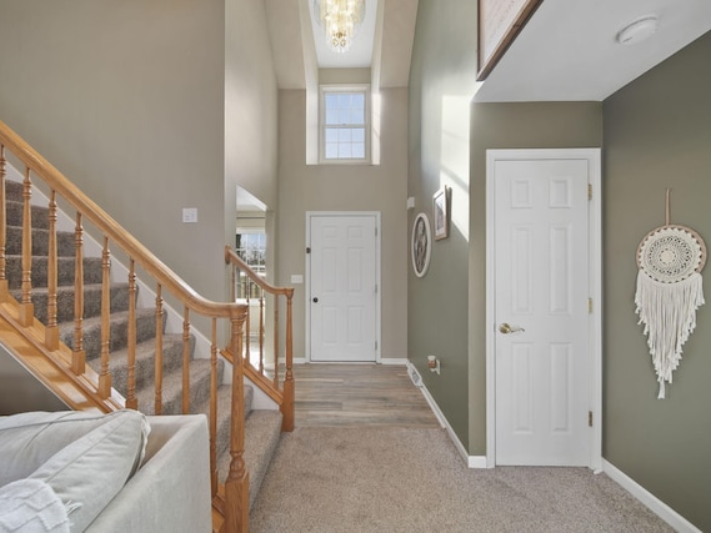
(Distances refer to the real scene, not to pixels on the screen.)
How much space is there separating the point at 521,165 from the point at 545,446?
1.84m

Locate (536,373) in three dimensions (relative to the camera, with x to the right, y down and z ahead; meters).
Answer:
(1.18, 0.70, 2.25)

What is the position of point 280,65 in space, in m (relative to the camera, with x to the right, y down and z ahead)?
(-0.94, -2.51, 4.21)

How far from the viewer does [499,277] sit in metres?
2.25

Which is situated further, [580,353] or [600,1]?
[580,353]

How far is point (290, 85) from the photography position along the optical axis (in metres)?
4.42

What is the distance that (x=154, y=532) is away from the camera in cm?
87

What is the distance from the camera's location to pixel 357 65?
16.0 ft

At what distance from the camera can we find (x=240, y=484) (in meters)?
1.50

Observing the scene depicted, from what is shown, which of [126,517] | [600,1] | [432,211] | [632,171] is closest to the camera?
[126,517]

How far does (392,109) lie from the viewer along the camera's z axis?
460cm

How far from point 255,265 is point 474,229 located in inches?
170

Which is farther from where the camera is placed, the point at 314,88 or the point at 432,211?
the point at 314,88

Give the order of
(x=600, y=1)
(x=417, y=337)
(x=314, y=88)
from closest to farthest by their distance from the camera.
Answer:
(x=600, y=1) < (x=417, y=337) < (x=314, y=88)

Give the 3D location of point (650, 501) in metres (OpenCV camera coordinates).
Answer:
(1.58, 1.26, 1.88)

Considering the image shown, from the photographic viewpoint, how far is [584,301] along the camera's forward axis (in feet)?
7.36

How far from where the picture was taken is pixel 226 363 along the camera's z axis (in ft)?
8.28

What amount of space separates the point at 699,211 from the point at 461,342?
4.56 ft

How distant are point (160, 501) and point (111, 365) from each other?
1.18m

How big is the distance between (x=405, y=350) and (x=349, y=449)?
7.46ft

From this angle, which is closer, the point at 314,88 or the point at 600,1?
the point at 600,1

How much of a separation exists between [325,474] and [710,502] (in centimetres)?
189

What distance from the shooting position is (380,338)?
452 cm
